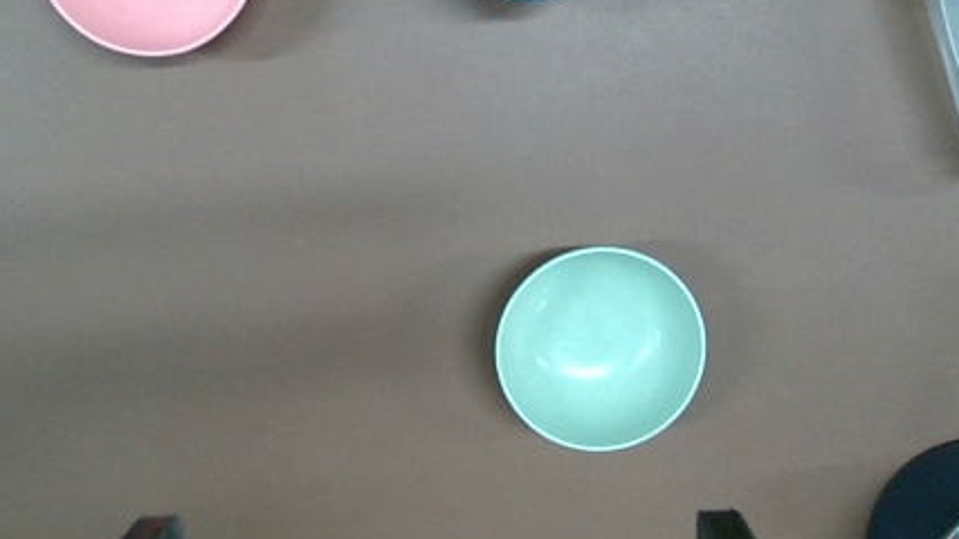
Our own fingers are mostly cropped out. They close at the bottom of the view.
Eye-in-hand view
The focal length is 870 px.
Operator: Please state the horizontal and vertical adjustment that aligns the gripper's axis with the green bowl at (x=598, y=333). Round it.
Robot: 8 cm right; 8 cm down
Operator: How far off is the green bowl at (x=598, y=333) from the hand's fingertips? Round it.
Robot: 45 cm
